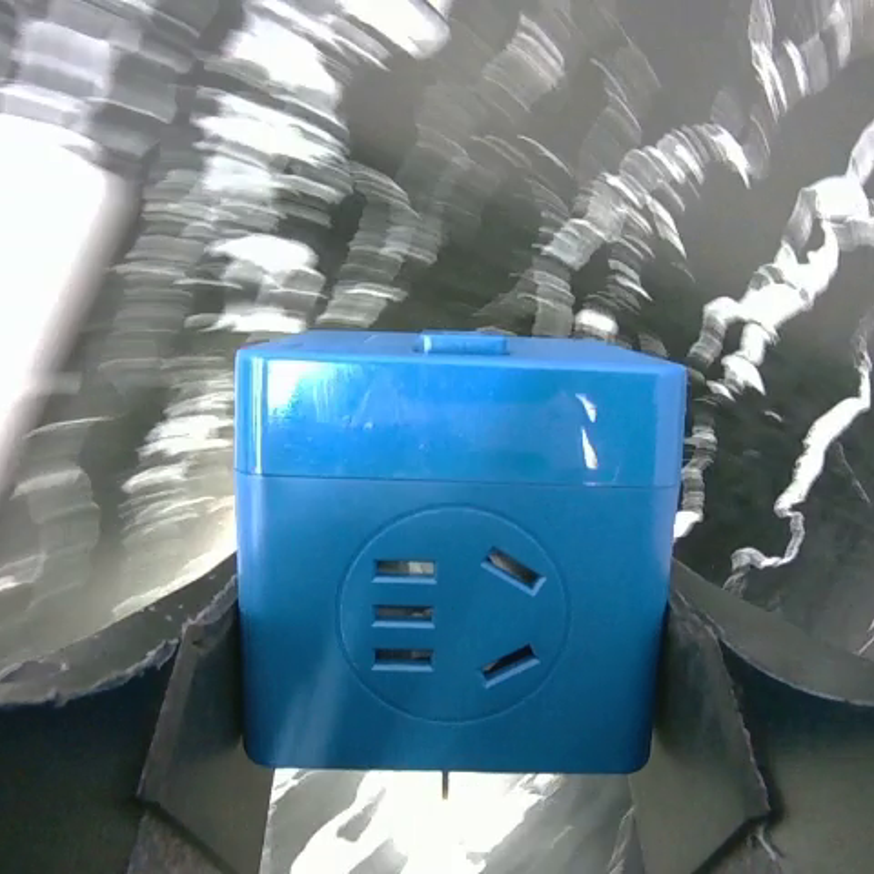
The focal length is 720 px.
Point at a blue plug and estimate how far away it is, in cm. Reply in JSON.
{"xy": [457, 499], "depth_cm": 9.1}
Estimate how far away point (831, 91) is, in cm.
27.9
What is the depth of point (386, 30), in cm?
31.0
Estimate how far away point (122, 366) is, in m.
0.321
